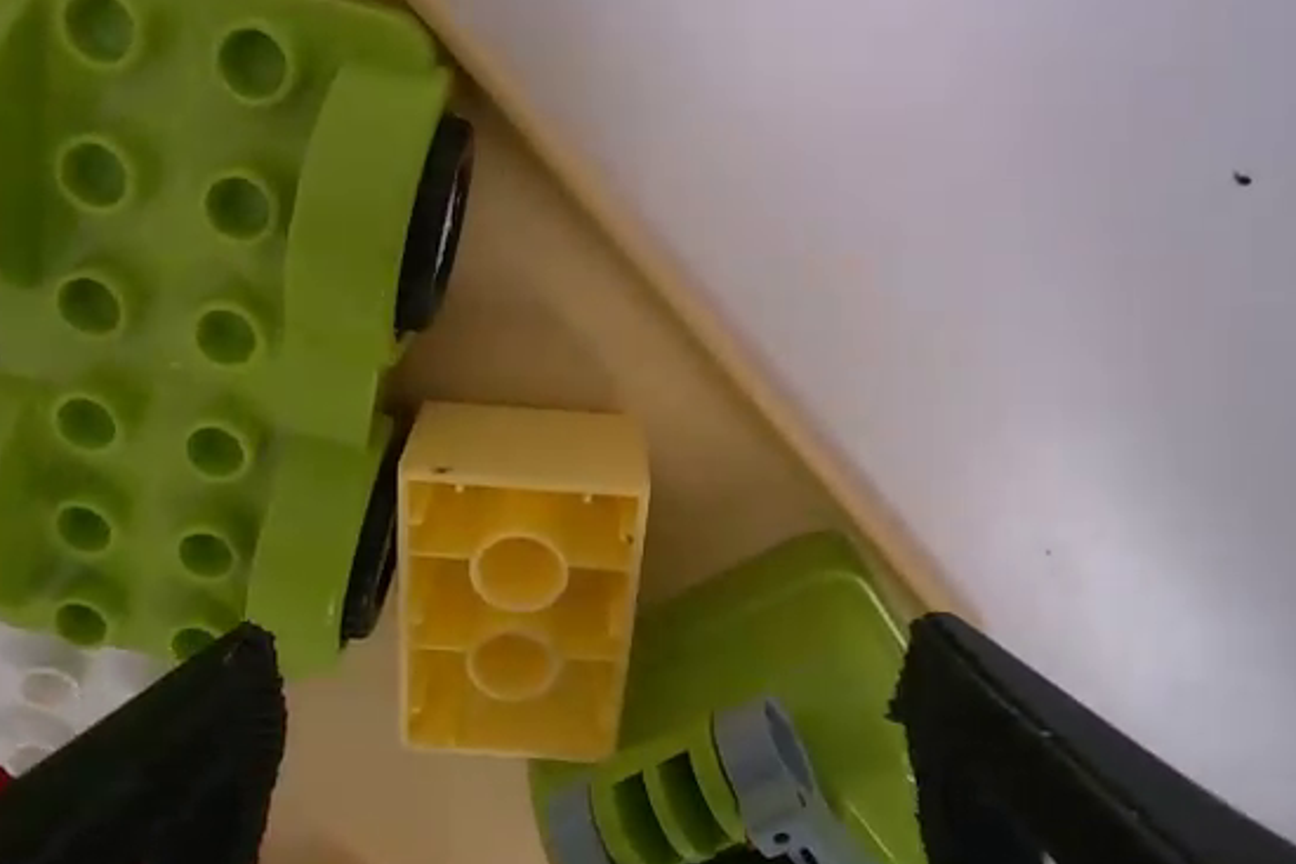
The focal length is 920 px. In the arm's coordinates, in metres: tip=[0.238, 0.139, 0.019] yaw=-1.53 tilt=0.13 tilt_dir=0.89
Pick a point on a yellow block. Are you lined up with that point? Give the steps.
Yellow block: at (519, 575)
Going straight down, the gripper lands at: (611, 524)
Gap right in the image ≈ -0.012 m
Gap up in the image ≈ -0.009 m
Image right, in the arm's axes = (cos(yaw), sin(yaw)) = (cos(-1.53), sin(-1.53)) = (0.041, -0.999)
Image up, in the arm's axes = (-sin(yaw), cos(yaw)) = (0.999, 0.041)
Move = gap right * image right + gap up * image up = -0.012 * (0.041, -0.999) + (-0.009) * (0.999, 0.041) = (-0.009, 0.012) m
Target = tip + move = (0.238, 0.139) + (-0.009, 0.012) = (0.229, 0.151) m
Length of the move = sqrt((-0.009)^2 + 0.012^2) = 0.015 m
Lined up (within 0.02 m)? 0.015 < 0.02, so yes
